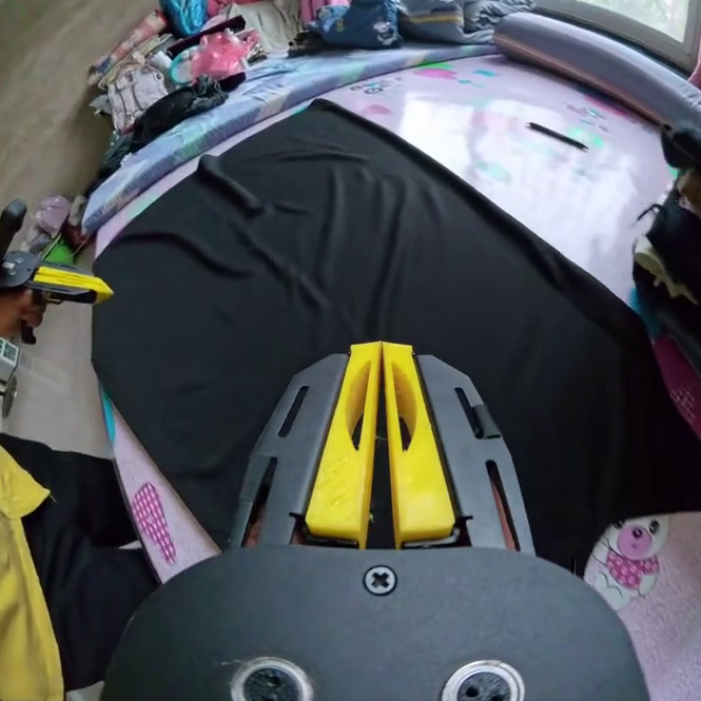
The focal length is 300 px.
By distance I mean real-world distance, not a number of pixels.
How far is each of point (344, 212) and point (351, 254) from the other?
0.315 feet

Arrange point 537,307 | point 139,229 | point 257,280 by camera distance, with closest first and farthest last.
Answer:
point 537,307, point 257,280, point 139,229

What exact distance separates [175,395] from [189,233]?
33.8 cm

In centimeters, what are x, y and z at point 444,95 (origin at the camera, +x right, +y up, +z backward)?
(25.4, 73.6, -63.8)

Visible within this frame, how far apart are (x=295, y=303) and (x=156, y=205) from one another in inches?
23.50

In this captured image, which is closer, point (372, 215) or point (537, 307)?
point (537, 307)

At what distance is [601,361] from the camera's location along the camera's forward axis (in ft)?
0.882

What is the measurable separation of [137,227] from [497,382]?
0.836 meters

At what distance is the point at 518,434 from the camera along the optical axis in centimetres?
26.4

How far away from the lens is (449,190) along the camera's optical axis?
1.393 feet

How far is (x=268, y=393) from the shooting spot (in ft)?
1.113

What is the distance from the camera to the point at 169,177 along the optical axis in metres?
0.718

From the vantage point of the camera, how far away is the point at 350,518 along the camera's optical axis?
0.199 ft

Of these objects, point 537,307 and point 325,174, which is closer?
point 537,307

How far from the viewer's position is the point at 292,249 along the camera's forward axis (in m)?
0.430

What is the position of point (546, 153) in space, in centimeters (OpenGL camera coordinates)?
(40.1, 41.5, -45.0)

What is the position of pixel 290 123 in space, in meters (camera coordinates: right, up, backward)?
(-0.177, 0.619, -0.672)

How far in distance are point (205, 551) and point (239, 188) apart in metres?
0.625

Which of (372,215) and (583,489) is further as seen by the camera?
(372,215)

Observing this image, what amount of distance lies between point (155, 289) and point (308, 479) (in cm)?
55.1

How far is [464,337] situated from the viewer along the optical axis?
318 mm

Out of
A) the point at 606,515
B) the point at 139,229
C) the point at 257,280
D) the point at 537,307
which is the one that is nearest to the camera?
the point at 606,515

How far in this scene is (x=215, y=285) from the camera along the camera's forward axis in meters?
0.435
